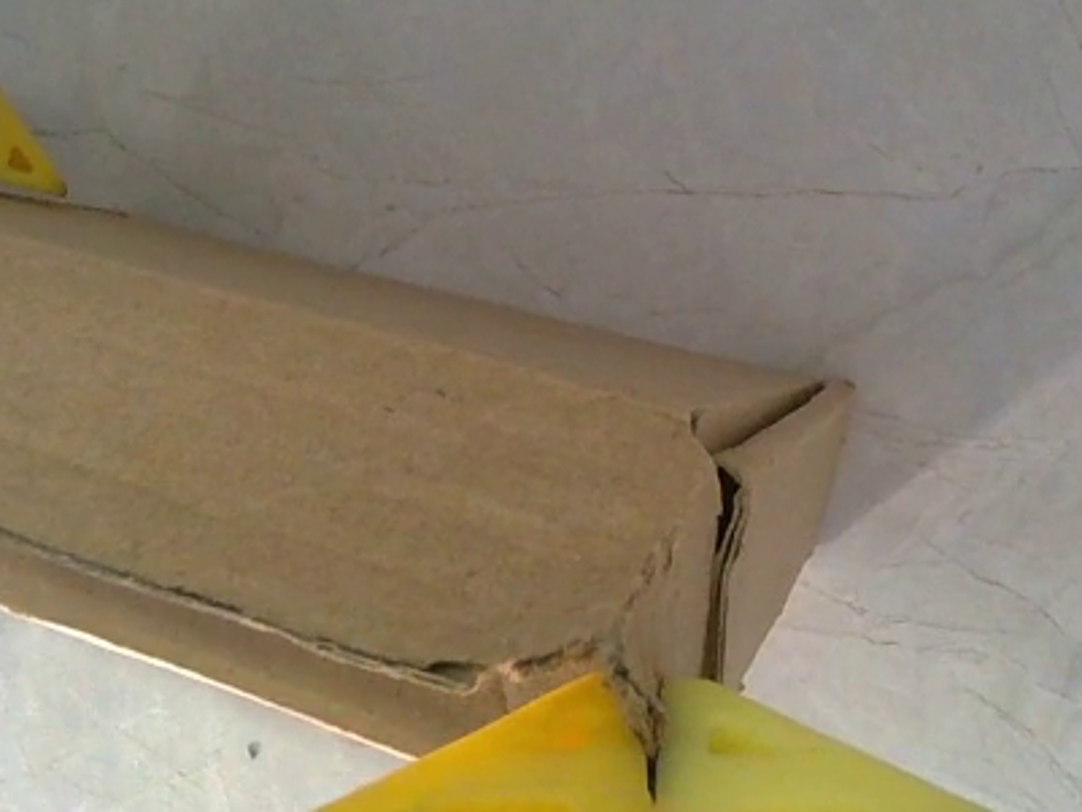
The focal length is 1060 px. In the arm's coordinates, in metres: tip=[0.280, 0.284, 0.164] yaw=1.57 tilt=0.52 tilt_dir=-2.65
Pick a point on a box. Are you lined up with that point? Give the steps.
Box: pixel (381, 505)
Where the gripper would land: (823, 492)
Gap right in the picture ≈ -0.038 m
Gap up in the picture ≈ 0.016 m
Picture right, in the arm's axes = (cos(yaw), sin(yaw)) = (cos(1.57), sin(1.57)) = (0.001, 1.000)
Picture up, in the arm's axes = (-sin(yaw), cos(yaw)) = (-1.000, 0.001)
Move = gap right × picture right + gap up × picture up = -0.038 × (0.001, 1.000) + 0.016 × (-1.000, 0.001) = (-0.016, -0.038) m
Target = tip + move = (0.280, 0.284) + (-0.016, -0.038) = (0.264, 0.246) m
Length of the move = √((-0.016)² + (-0.038)²) = 0.041 m
Lined up (within 0.02 m)? 0.041 ≥ 0.02, so no
